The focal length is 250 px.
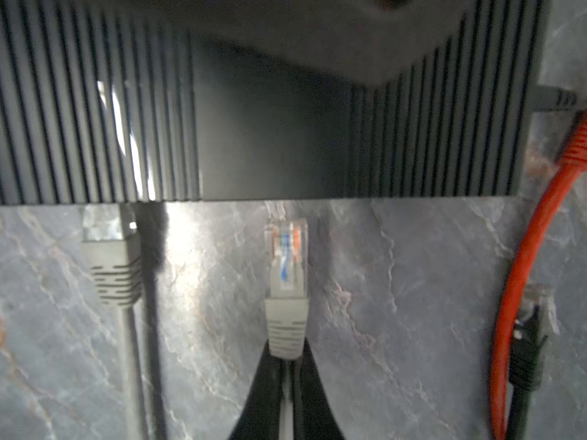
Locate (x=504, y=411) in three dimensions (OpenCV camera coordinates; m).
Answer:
(0.099, 0.084, 0.123)

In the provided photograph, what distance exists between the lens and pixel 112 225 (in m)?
0.073

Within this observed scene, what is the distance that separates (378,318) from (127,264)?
9.8 centimetres

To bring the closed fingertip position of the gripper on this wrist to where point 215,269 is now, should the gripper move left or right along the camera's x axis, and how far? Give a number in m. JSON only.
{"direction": "left", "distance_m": 0.025}

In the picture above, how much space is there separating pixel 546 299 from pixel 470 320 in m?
0.028

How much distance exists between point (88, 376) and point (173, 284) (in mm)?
51

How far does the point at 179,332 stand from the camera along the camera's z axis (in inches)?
3.90

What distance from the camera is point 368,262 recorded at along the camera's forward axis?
10.3 cm

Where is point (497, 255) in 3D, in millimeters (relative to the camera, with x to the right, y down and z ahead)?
(87, 14, 110)

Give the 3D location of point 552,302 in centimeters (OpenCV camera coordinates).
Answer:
(10.5, 3.1, 10.6)

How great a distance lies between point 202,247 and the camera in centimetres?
9.3

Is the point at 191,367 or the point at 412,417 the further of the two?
the point at 412,417

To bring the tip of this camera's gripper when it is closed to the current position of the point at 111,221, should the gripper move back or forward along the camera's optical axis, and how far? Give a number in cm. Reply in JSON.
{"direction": "back", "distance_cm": 2.3}

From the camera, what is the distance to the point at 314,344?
10.8 centimetres

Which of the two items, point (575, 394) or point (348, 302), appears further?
point (575, 394)

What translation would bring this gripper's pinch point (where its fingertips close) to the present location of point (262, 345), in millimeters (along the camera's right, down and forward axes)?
(-8, 2, 9)

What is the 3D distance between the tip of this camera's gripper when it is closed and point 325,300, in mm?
26

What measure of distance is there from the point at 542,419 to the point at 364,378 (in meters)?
0.101

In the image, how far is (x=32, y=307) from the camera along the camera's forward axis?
0.090 meters

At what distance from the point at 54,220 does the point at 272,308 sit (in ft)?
0.269

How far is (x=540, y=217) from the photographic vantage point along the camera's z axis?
0.101 metres

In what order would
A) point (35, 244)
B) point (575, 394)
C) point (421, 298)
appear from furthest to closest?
point (575, 394), point (421, 298), point (35, 244)

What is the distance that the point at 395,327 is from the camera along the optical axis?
0.111 meters

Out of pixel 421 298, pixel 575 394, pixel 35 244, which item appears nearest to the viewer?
pixel 35 244

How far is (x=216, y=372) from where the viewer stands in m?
0.105

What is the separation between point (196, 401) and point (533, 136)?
0.171 metres

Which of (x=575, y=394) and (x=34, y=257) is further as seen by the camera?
(x=575, y=394)
